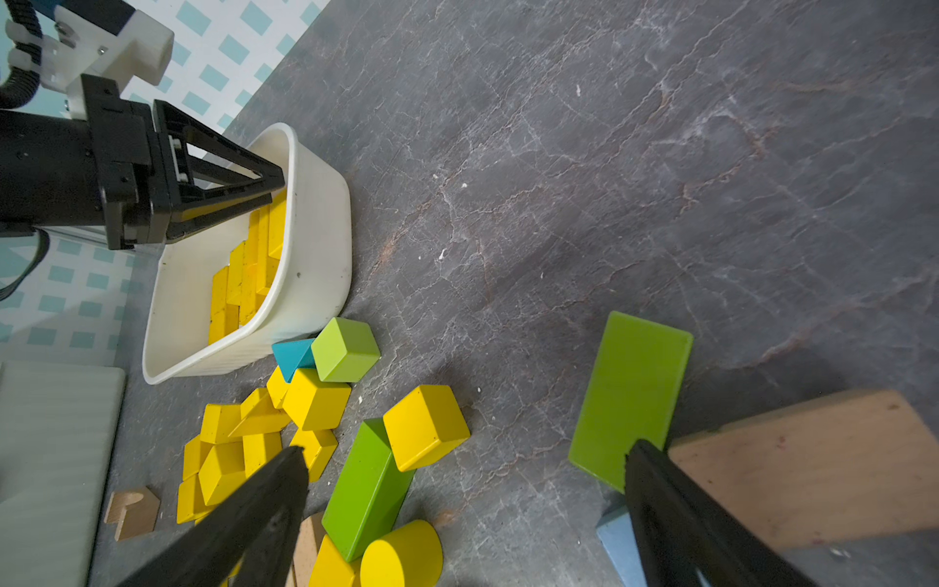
(1) Scanning this image left to right, as in English, would you reach the squat yellow block at pixel column 318, row 441 before or after the centre?
Solution: Before.
(2) Would a rightward sideways sweep of the gripper, in the camera's view, be the direction that could clip the green block at pixel column 627, row 410?
Solution: Yes.
(3) If I drag the green block at pixel column 627, row 410 straight away from the squat yellow block at pixel column 318, row 441, which way does it move in the image, right or left?
Solution: Right.
